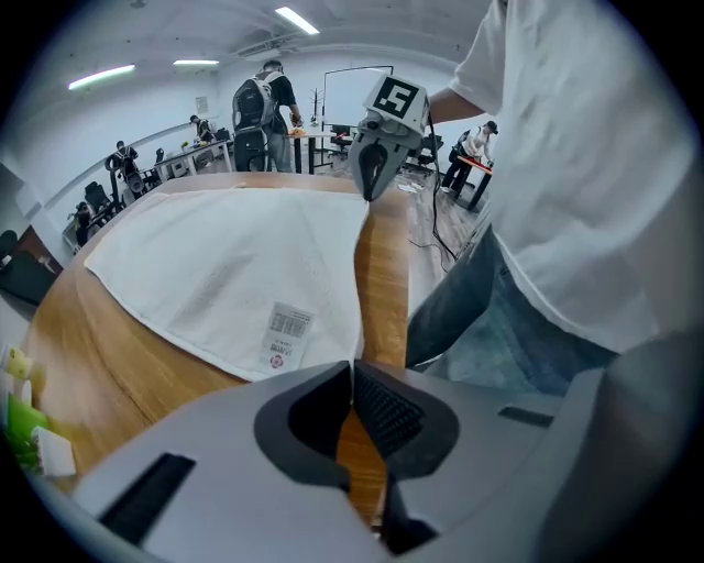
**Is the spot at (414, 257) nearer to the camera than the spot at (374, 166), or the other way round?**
the spot at (374, 166)

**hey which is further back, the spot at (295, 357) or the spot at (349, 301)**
the spot at (349, 301)

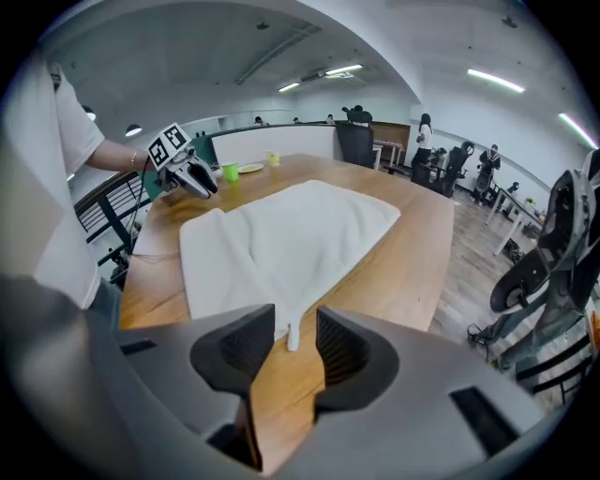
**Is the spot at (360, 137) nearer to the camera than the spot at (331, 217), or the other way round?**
the spot at (331, 217)

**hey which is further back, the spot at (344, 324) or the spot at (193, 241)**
the spot at (193, 241)

